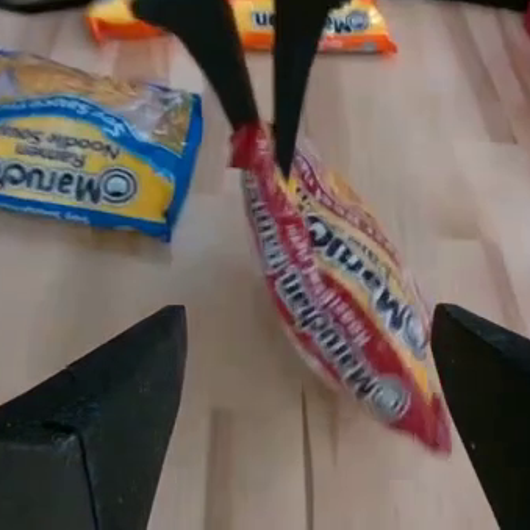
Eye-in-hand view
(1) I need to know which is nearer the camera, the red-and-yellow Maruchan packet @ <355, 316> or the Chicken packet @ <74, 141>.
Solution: It's the red-and-yellow Maruchan packet.
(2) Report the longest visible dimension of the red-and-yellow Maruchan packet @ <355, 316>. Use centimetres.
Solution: Estimated 12.4 centimetres.
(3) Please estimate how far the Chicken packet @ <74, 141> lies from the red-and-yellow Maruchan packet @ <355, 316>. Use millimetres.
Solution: About 183 millimetres apart.
